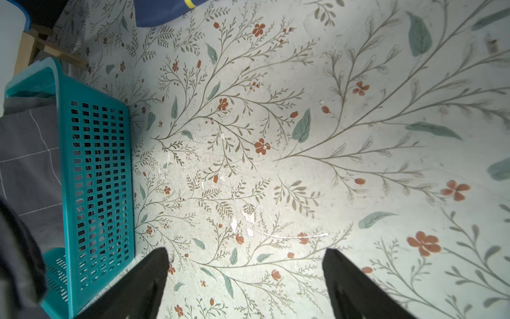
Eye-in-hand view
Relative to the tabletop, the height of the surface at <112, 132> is 1.3 in.
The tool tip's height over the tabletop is 4.5 in.
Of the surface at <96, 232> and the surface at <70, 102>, the surface at <70, 102> is higher.
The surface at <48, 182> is 3.3 in above the tabletop.
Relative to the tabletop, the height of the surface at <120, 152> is 0.9 in.
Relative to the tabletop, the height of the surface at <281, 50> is 0.0 in.
